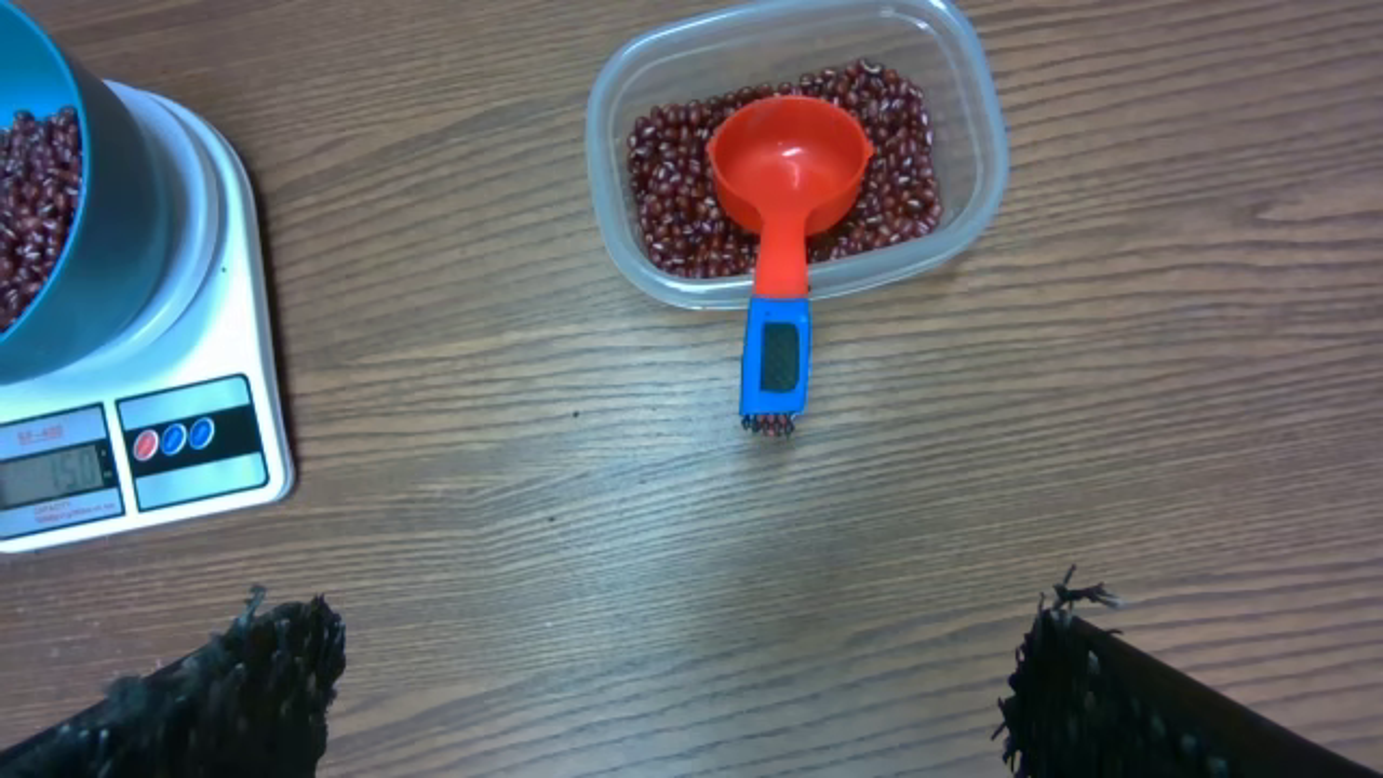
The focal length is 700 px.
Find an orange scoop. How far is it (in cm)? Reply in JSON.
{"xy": [789, 148], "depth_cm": 31.6}
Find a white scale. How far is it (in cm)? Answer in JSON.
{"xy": [141, 433], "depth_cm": 33.3}
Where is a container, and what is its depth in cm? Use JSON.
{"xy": [727, 50], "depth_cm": 29.2}
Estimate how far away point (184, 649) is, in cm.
34.0
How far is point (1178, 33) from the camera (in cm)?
34.0
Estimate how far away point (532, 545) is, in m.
0.334
